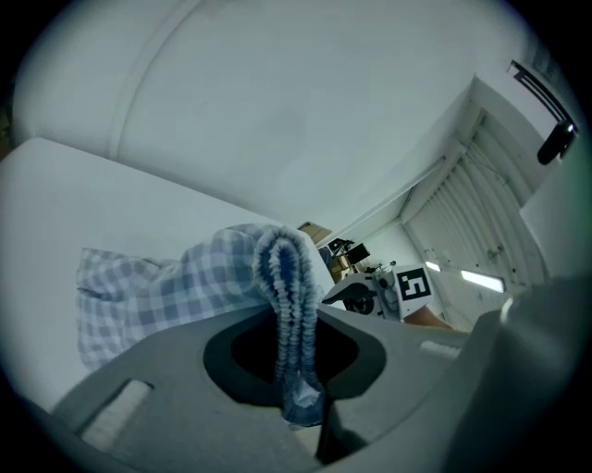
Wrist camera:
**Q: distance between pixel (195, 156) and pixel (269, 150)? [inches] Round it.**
Roughly 9in.

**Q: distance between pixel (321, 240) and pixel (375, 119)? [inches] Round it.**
Roughly 53in.

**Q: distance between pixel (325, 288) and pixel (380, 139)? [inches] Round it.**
Roughly 31in.

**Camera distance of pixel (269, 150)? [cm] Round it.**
Roughly 41cm.

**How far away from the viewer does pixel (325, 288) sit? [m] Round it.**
Roughly 0.58m.

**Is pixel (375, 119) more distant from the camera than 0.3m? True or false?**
True.

